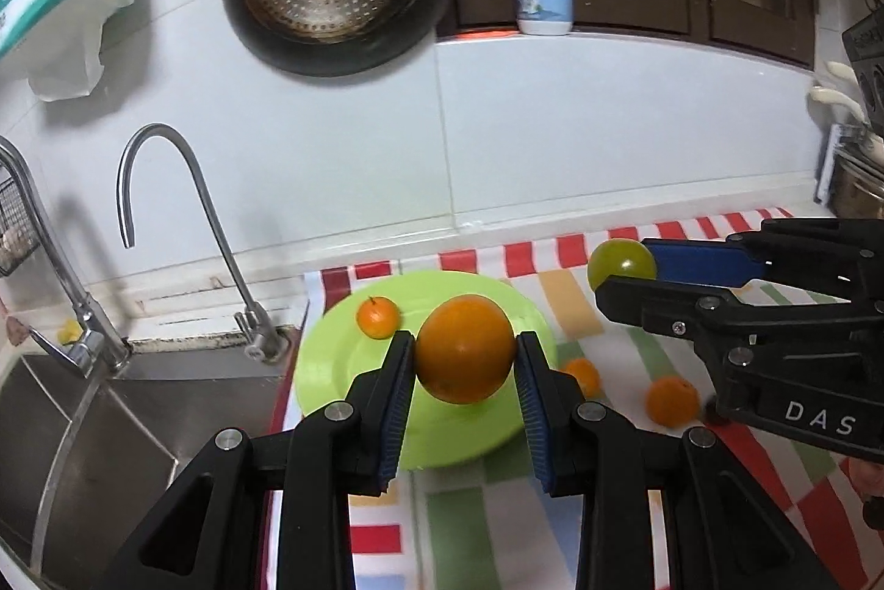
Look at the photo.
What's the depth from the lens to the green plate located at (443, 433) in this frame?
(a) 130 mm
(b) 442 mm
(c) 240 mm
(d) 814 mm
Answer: c
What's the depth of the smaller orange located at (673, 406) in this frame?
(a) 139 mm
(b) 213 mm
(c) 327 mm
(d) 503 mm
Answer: b
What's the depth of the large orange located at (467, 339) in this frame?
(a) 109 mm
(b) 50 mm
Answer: a
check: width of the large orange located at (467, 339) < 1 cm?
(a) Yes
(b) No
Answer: b
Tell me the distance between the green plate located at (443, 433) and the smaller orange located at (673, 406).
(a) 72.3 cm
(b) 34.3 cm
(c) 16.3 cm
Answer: c
